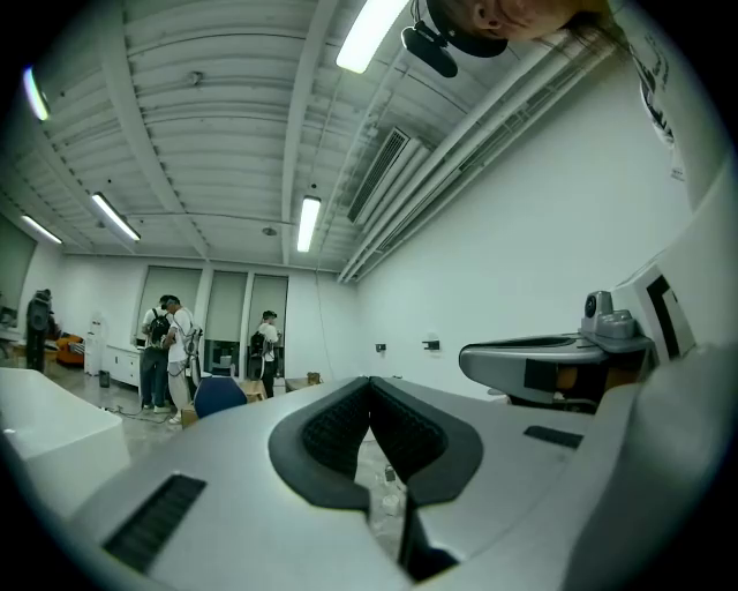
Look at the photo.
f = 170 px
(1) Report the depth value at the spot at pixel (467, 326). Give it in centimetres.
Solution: 156 cm
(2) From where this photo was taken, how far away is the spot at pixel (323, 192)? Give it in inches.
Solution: 82 in
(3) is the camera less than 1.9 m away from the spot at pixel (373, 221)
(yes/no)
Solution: no
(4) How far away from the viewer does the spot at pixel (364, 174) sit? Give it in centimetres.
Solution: 188 cm
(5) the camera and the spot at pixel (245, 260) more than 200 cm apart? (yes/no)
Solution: yes
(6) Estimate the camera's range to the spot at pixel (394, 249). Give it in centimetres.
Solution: 285 cm
